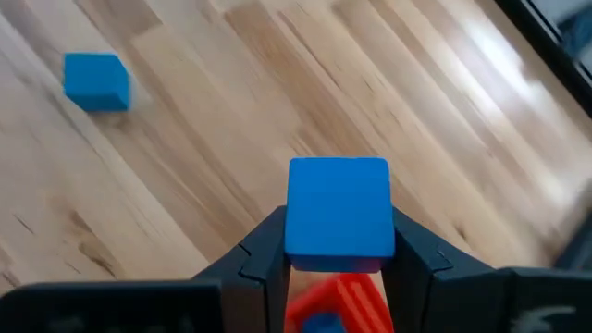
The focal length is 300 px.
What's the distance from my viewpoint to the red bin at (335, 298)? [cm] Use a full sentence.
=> The camera is separated from the red bin at (335, 298) by 22 cm.
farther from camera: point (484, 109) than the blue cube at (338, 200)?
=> Yes
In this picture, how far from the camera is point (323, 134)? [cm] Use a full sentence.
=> Point (323, 134) sits 26 cm from the camera.
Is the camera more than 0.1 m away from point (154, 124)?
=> Yes
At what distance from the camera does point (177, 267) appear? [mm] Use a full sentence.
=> Point (177, 267) is at a depth of 212 mm.
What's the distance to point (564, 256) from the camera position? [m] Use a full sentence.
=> Point (564, 256) is at a depth of 0.29 m.
